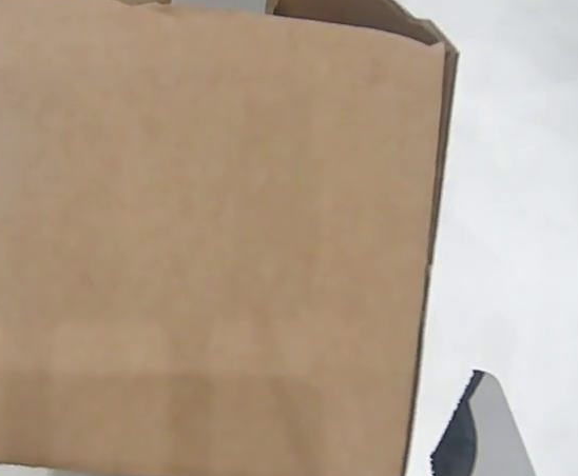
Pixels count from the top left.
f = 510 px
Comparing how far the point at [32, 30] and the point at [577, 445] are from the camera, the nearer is the point at [32, 30].
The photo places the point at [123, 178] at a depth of 0.084 m.
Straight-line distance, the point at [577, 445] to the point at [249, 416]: 0.147 m.
